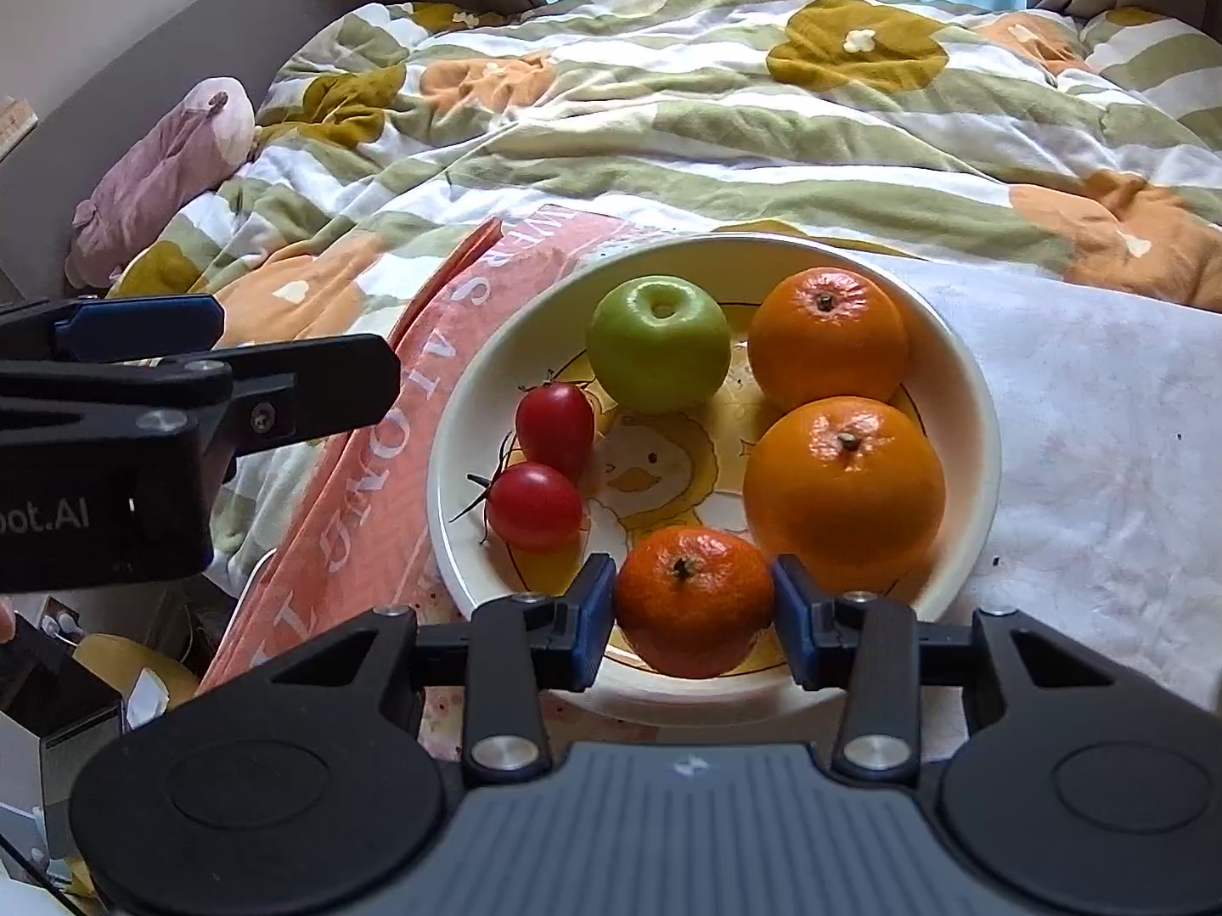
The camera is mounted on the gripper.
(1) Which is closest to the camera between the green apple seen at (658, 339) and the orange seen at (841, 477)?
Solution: orange
